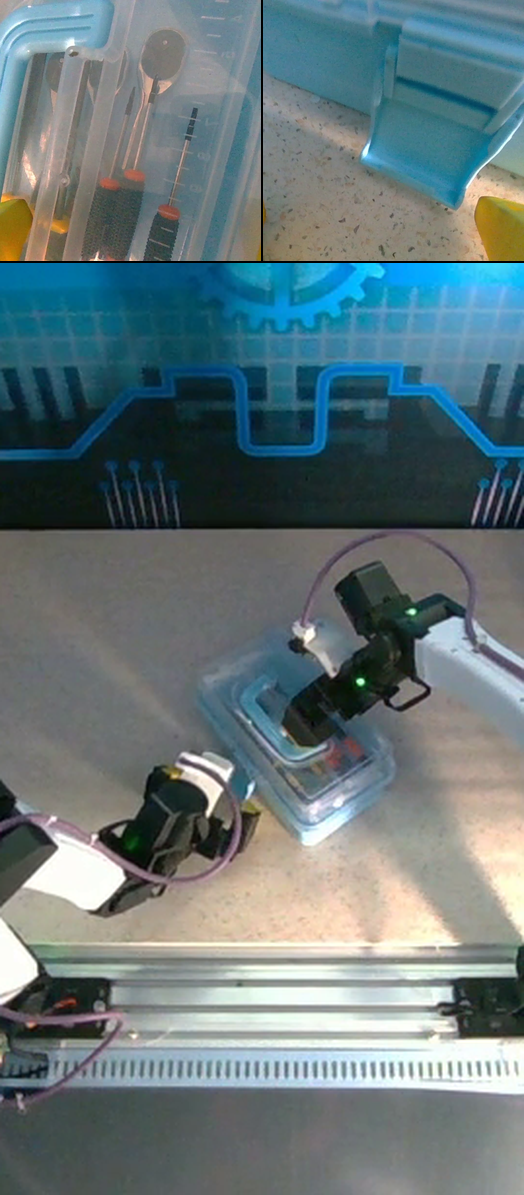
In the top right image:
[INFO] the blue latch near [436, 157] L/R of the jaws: right
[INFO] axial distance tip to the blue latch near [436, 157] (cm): 0.7
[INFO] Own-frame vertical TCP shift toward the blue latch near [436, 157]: up
